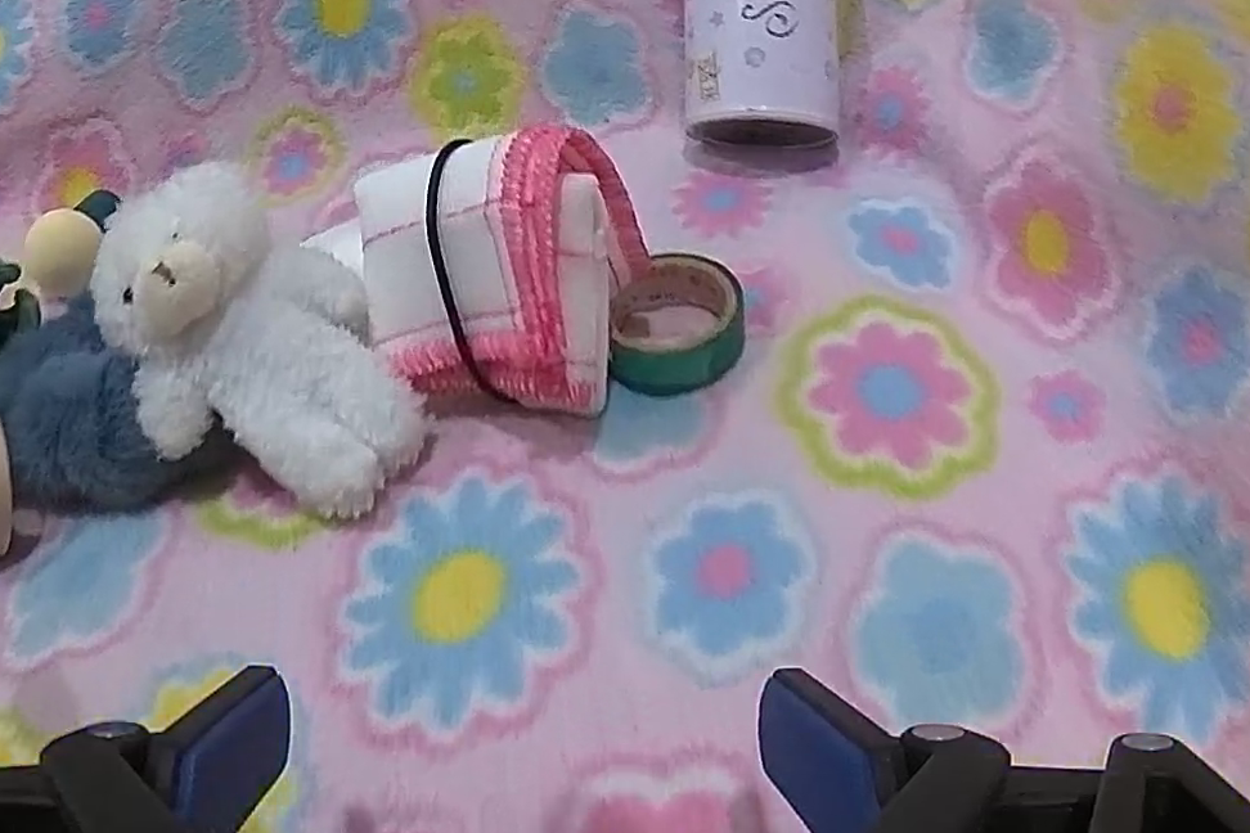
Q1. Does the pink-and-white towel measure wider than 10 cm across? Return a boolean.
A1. False

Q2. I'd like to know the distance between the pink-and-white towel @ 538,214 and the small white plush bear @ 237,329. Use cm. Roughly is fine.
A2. 9

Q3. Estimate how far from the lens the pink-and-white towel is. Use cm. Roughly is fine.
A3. 24

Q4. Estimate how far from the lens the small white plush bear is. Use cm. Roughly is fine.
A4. 26

